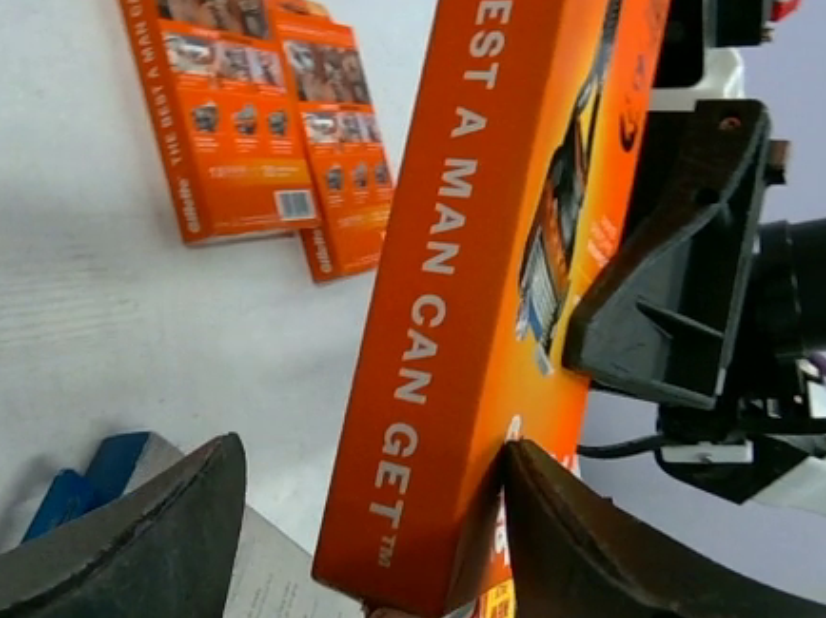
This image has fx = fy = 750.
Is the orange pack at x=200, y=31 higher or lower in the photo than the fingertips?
higher
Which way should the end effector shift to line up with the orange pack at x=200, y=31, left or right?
left
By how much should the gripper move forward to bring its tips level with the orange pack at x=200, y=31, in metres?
0.316
